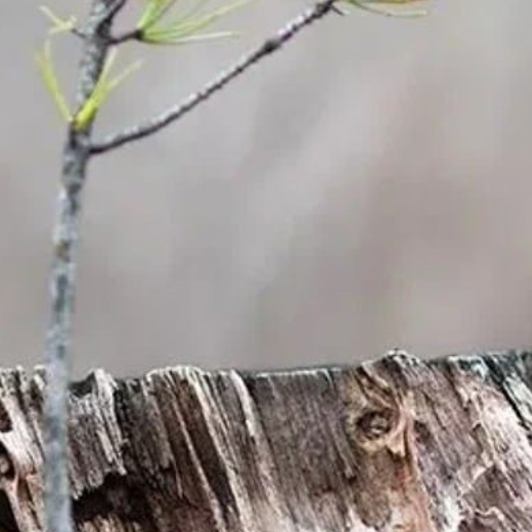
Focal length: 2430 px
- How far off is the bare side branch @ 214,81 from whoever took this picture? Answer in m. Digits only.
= 0.537
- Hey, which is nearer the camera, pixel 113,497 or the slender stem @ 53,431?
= slender stem @ 53,431
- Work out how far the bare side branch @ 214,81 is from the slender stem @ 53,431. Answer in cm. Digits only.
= 8.5
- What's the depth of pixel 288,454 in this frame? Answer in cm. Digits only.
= 66.4
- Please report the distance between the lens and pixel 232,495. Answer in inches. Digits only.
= 25.7
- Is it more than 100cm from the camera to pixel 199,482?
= No.
